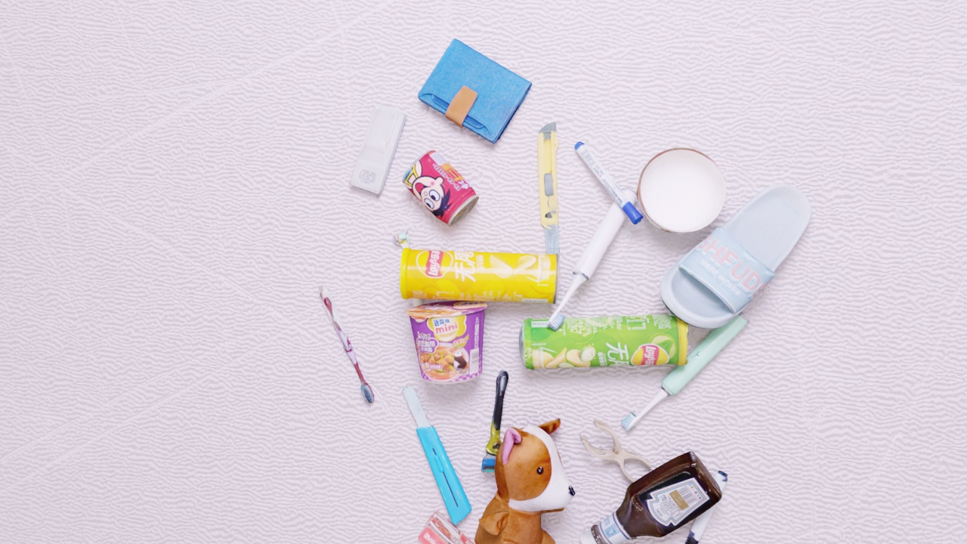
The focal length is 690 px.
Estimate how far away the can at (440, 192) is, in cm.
96.8
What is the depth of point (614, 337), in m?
0.90
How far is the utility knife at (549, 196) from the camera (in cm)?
97.7
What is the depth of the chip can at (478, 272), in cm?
94.5
